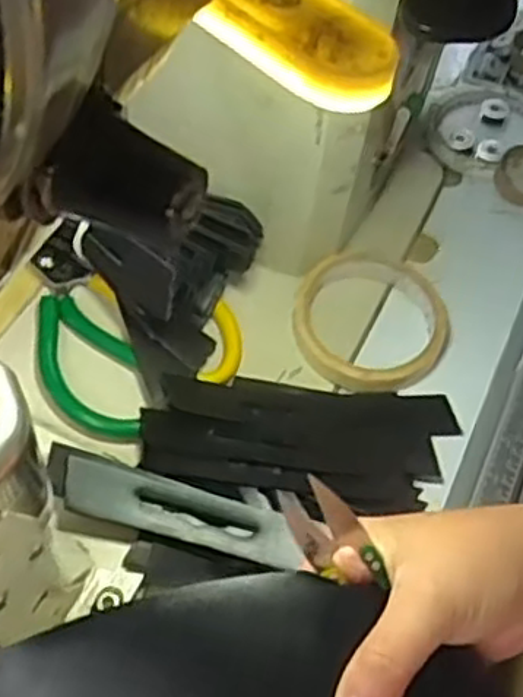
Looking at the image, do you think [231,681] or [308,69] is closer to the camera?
[308,69]

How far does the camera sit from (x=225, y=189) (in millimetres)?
499

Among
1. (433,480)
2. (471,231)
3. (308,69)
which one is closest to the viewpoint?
(308,69)

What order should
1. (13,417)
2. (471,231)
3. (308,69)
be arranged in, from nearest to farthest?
(308,69) → (13,417) → (471,231)

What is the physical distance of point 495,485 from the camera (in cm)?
48.5

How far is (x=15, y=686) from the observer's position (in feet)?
1.003

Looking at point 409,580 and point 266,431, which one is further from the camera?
point 266,431

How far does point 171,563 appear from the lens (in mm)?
436

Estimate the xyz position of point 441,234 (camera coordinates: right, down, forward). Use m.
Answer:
(0.121, -0.076, 0.578)

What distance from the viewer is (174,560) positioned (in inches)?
17.16

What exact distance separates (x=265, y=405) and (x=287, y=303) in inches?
3.20

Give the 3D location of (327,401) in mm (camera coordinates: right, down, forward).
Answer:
(38, 29, 498)

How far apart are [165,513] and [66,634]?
5.00 inches

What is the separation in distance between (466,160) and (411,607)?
39.4 cm

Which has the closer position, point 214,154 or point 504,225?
point 214,154

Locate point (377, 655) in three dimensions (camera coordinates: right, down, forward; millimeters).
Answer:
(39, 101, 293)

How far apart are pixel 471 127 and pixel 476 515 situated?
380 mm

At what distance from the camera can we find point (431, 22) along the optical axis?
0.365 metres

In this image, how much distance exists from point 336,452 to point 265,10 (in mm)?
278

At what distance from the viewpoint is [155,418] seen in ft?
1.523

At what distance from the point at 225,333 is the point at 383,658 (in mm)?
258

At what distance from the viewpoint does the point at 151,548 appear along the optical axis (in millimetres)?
436

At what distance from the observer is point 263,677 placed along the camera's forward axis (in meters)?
0.308
